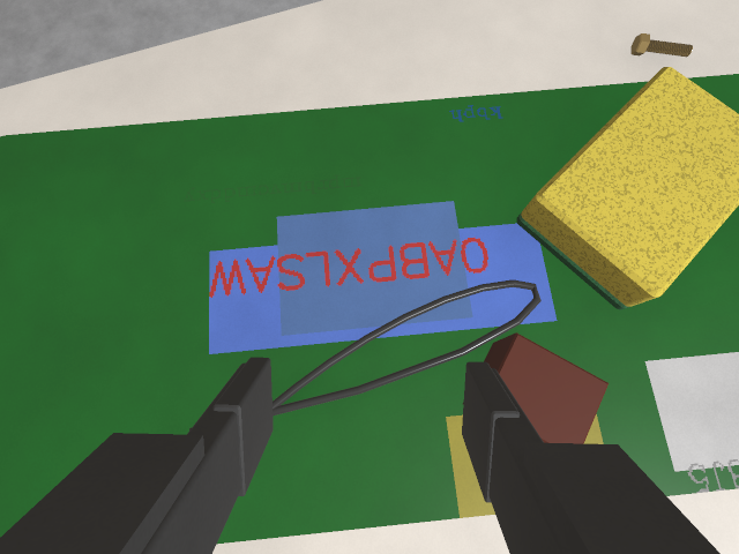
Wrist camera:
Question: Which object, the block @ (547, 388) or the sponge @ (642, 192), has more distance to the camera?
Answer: sponge

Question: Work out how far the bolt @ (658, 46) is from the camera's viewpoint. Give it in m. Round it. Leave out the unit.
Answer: 0.23

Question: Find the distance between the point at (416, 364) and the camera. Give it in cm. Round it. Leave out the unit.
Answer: 19

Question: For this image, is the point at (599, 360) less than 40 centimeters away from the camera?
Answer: Yes

